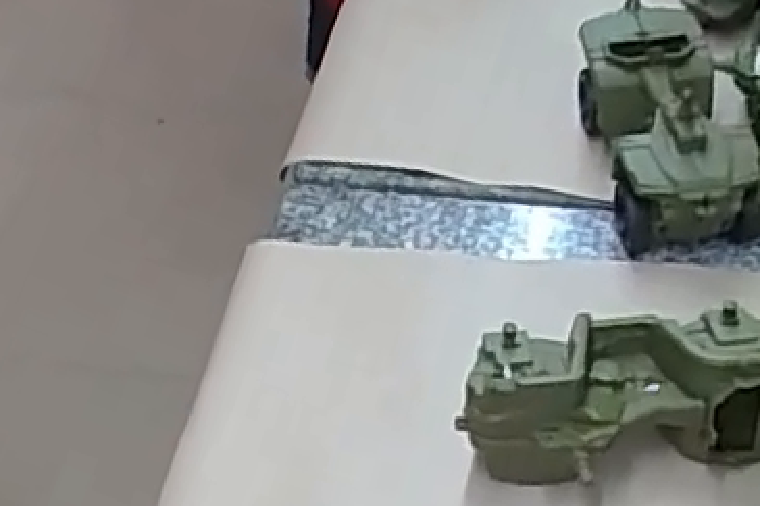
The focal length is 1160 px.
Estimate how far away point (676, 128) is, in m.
0.705
